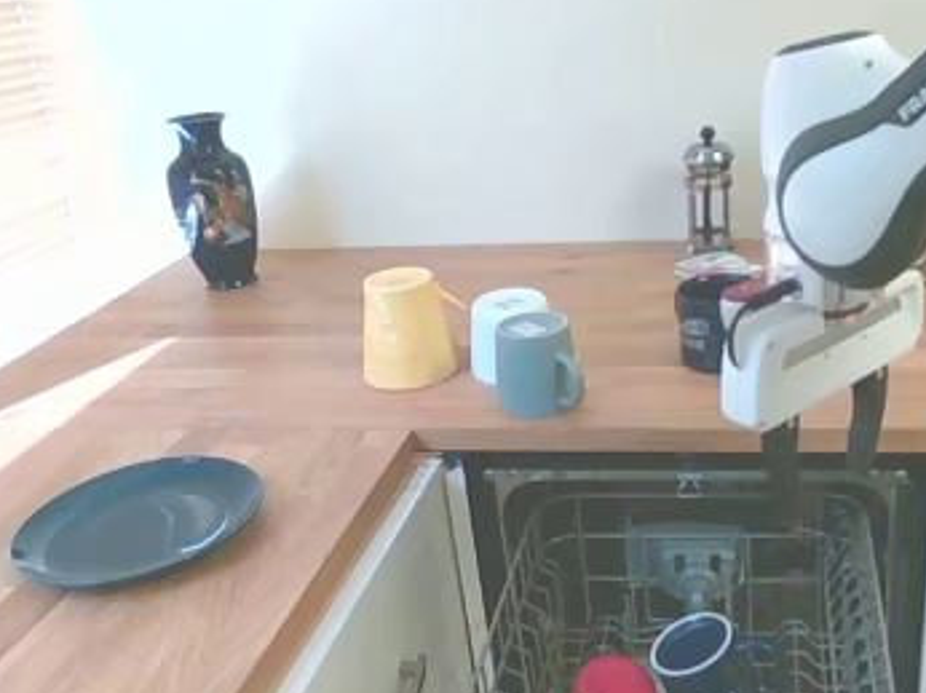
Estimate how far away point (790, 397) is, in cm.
75.9
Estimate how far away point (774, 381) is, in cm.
74.3
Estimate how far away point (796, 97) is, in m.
0.700
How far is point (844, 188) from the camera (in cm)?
59.5
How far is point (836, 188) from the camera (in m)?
0.598
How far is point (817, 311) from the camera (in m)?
0.757
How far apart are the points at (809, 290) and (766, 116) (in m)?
0.123
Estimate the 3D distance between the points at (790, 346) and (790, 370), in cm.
1.7
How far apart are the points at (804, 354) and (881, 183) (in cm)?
20.1
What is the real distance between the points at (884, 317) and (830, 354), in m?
0.069
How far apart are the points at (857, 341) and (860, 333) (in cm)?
0.6
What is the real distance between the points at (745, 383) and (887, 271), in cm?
15.9
